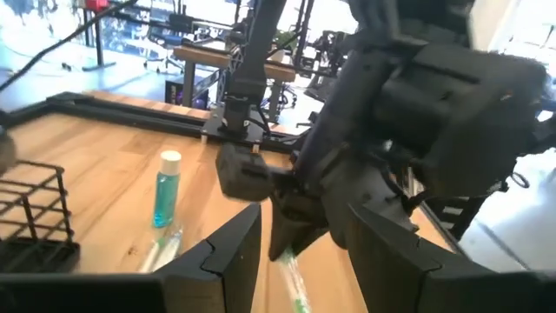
Input: How wide does the hand have to open to take the small blue bottle at pixel 168,174 in centimeters?
Output: 2.2 cm
